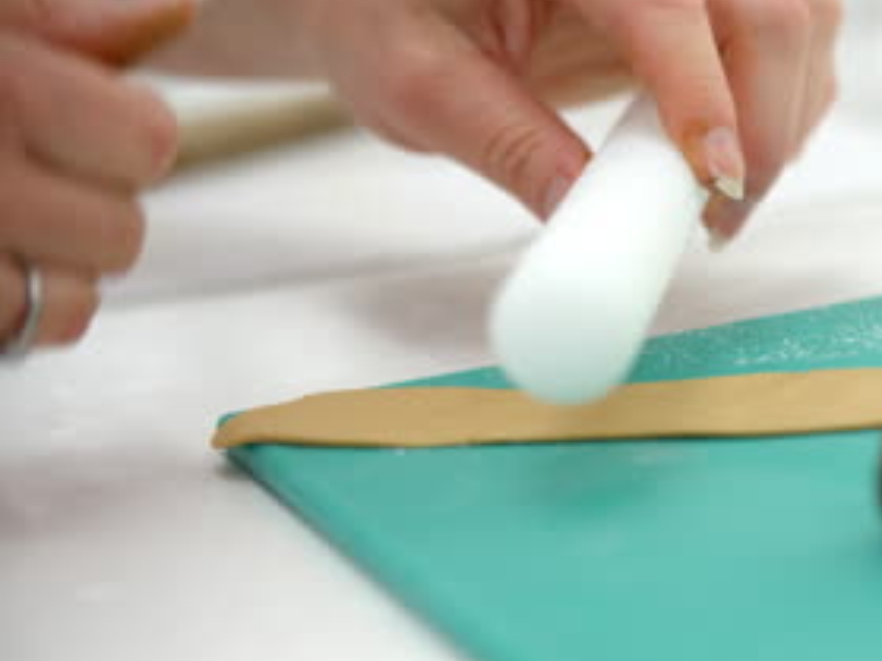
Input: Guess how far the rolled tan dough seen at (605, 415) is from the lens. I need it in metres. Roughly is fine. Reply in plain English.
Output: Maybe 0.68 m.
Input: Guess how far the white rolling pin seen at (599, 267) is from the lens. I need it in metres. Roughly is fine. Reply in plain English.
Output: Maybe 0.63 m.
Input: Guess how far the point at (589, 491) is from the lens. I need it in metres. Roughly is fine. Reply in plain English.
Output: Maybe 0.63 m.
Input: Guess how far the point at (466, 536) is from the lens. I need it in metres. Roughly is fine. Reply in plain English.
Output: Maybe 0.61 m.
Input: Guess how far the point at (36, 267) is from the lens. I need it in metres. Roughly is fine. Reply in plain English.
Output: Maybe 0.69 m.
Input: Guess how far the point at (150, 637) is from the lens. I need it in metres. Roughly is fine. Reply in plain English.
Output: Maybe 0.61 m.
Input: I'm wondering how far the rolled tan dough seen at (605, 415) is from the white rolling pin seen at (599, 267). I need it in metres. Roughly is fine. Reply in plain English.
Output: My estimate is 0.06 m.
Input: I want to know how far the point at (150, 637) is from the point at (589, 491). I need it in metres. Roughly is fine. Reply in plain English.
Output: It's about 0.11 m.
